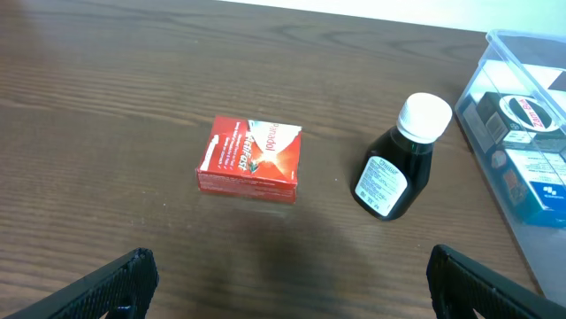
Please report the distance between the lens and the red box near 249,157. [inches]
10 inches

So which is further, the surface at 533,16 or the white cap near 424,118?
the surface at 533,16

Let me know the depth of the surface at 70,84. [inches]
13 inches

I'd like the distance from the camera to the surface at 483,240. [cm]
25 centimeters

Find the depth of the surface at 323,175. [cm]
28 centimeters

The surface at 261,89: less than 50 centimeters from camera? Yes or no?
yes

